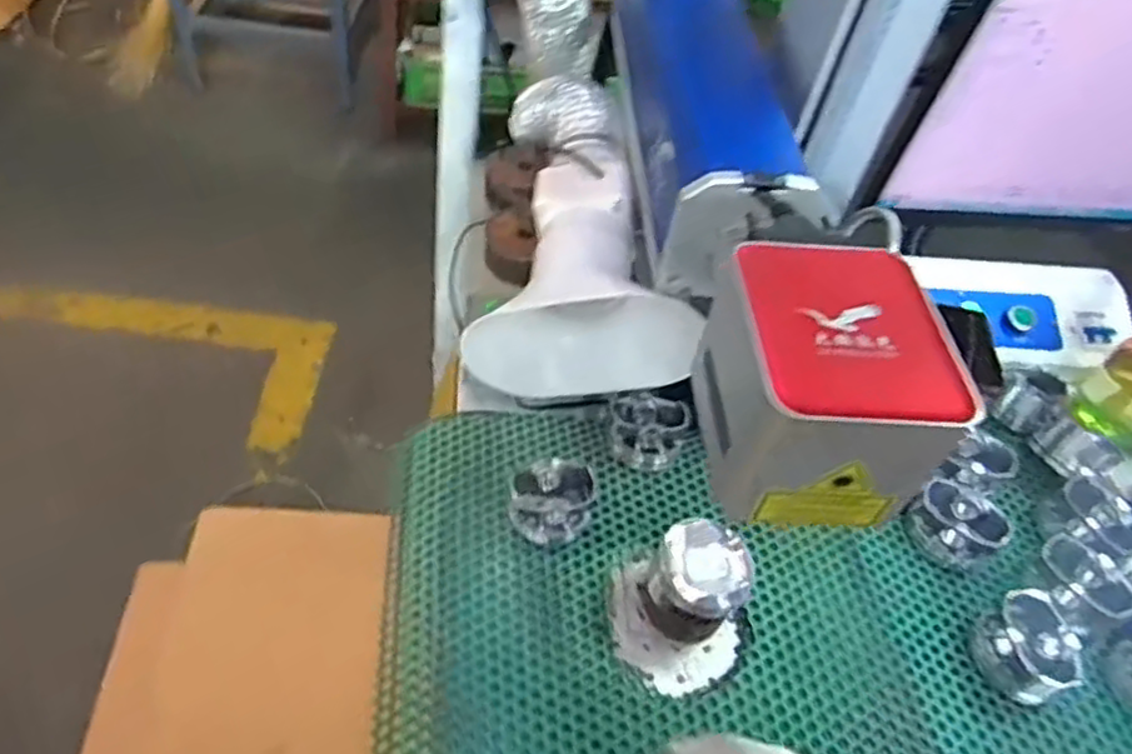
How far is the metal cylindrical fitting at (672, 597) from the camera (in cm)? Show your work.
Edges: (683, 520), (682, 698)
Real size ≈ 14.4 cm
Apparent size = √((683 - 682)² + (698 - 520)²) = 178 px
Focal length ≈ 800 px
Depth = focal length × real size / apparent size = 800 × 14.4 / 178 = 64.7 cm
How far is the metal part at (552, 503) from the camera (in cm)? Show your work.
Edges: (551, 457), (551, 548)
Real size ≈ 8.1 cm
Apparent size = 548 - 457 = 91 px
Depth = focal length × real size / apparent size = 800 × 8.1 / 91 = 71.2 cm
